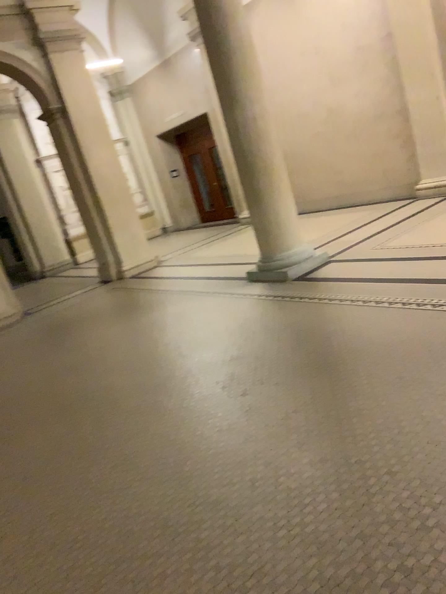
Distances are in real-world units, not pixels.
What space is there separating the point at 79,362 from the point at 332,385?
2733 millimetres

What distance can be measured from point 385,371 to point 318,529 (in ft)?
4.15

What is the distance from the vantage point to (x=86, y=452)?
3006 mm

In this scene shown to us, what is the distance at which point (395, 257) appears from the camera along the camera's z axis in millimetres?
4996

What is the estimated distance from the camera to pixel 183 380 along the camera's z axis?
12.0 feet

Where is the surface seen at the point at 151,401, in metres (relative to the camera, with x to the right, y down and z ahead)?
(-0.49, 0.78, 3.46)

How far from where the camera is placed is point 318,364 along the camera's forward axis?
3.29 meters

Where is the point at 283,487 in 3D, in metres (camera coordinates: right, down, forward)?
(0.27, 0.87, 2.19)

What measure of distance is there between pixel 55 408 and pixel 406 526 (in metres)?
2.81

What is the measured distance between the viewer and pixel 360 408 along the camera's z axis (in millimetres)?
2627

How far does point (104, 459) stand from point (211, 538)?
1056 mm

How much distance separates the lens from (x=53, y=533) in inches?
92.3

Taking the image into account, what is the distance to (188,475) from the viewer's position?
248 cm

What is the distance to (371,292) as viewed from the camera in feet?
14.1

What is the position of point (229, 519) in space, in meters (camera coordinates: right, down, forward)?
(0.03, 0.97, 2.09)

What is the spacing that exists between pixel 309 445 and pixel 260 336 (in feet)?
5.59

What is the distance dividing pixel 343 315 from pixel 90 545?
2.56 m

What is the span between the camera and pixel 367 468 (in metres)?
2.15
